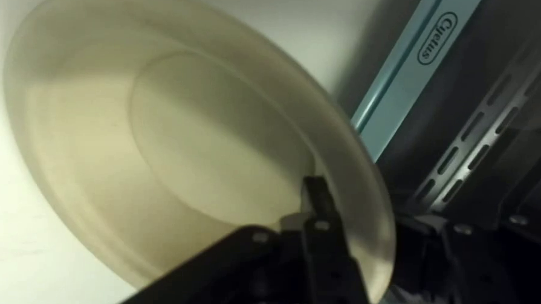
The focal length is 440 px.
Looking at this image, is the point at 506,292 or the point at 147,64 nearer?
the point at 506,292

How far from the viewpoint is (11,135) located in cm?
18.9

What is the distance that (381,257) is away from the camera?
114 mm

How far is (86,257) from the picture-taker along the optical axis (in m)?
0.256

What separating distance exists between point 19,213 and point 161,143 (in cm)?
8.7

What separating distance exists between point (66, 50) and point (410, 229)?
0.415ft

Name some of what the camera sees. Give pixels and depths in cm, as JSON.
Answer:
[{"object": "light-blue toaster oven", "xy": [416, 47], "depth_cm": 21.6}, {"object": "cream plate", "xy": [204, 132], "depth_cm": 18.4}]

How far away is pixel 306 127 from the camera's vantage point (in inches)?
4.98

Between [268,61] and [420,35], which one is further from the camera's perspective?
[420,35]

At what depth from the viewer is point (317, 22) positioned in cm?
23.1

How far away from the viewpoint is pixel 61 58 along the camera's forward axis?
0.152m

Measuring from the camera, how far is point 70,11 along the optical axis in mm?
135

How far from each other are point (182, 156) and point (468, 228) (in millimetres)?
119

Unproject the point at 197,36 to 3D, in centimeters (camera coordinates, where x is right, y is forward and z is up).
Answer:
(-2.0, 12.1, 3.2)

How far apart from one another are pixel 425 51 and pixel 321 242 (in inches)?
5.24

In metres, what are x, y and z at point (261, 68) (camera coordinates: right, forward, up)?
(-0.003, 0.120, 0.023)

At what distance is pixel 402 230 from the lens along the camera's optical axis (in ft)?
0.427
